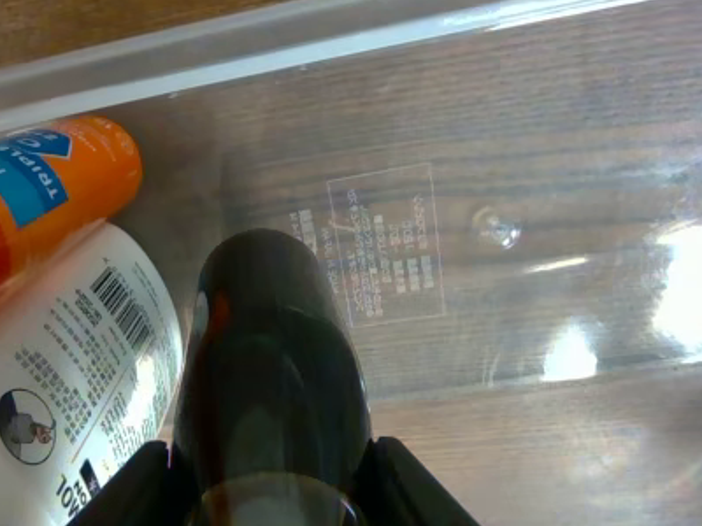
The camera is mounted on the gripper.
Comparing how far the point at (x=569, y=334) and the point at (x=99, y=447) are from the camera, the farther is the point at (x=569, y=334).
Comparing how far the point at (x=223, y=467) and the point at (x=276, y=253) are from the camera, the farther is the point at (x=276, y=253).
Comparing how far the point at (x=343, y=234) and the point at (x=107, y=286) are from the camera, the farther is the point at (x=343, y=234).
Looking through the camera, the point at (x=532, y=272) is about 18.2 cm away.
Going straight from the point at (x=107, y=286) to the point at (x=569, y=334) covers 14.2 cm.
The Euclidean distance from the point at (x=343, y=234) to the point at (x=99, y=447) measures 9.1 cm.
